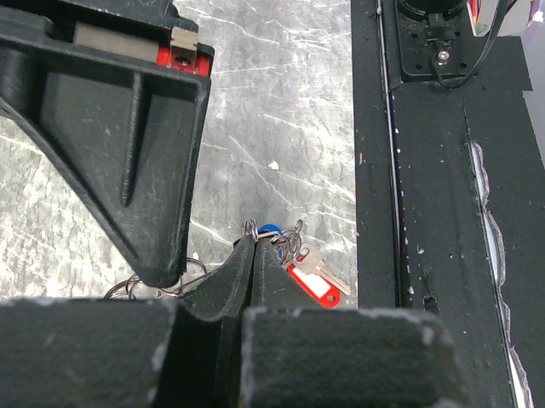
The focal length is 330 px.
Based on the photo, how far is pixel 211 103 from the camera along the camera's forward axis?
13.39 inches

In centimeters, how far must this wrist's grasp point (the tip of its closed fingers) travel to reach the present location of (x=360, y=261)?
14.4

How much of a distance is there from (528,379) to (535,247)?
9.3 centimetres

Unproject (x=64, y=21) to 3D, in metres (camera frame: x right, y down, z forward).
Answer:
(-0.073, -0.065, 0.116)

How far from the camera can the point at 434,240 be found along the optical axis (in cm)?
26.3

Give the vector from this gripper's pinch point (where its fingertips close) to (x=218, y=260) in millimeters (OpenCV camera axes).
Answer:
(-38, 28, 129)

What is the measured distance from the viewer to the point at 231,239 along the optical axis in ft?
0.933

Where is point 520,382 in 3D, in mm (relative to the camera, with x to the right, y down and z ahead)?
(166, 117, 219)

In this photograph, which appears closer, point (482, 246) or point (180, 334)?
point (180, 334)

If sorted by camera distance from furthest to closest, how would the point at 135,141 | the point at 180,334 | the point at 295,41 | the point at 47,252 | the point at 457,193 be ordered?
1. the point at 295,41
2. the point at 47,252
3. the point at 457,193
4. the point at 135,141
5. the point at 180,334

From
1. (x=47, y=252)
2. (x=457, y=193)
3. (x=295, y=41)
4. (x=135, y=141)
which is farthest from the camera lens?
(x=295, y=41)

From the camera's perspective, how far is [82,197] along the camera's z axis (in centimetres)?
11.6

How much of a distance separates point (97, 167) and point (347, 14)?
34.7cm

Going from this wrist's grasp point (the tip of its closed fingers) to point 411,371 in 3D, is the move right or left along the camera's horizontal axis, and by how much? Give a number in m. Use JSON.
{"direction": "right", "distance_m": 0.018}

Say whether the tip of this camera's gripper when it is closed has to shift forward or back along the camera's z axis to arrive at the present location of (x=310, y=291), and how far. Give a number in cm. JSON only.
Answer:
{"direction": "forward", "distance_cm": 10.4}

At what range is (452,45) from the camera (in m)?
0.317

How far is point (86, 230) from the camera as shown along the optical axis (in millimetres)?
303

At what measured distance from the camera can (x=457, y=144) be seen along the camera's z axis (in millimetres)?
289

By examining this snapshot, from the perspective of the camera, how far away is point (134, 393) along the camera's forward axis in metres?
0.029

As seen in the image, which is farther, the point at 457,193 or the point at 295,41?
the point at 295,41

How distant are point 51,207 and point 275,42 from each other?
0.931 feet

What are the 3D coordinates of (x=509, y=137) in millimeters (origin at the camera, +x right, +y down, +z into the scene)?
(205, -59, 284)

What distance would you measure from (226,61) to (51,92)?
272 mm

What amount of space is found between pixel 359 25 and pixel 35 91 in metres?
0.349

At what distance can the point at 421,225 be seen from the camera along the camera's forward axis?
269mm

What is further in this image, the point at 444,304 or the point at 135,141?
the point at 444,304

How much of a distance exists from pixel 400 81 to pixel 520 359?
0.817 feet
